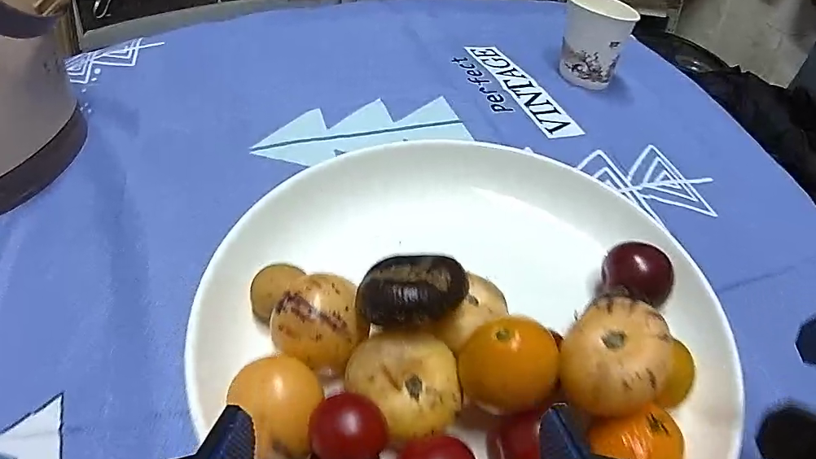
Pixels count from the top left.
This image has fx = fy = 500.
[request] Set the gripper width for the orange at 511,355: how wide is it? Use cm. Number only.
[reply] 3.6
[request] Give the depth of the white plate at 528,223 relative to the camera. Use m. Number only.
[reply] 0.288
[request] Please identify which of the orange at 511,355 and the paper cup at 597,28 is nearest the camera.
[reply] orange
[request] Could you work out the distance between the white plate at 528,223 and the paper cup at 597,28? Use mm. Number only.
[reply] 240
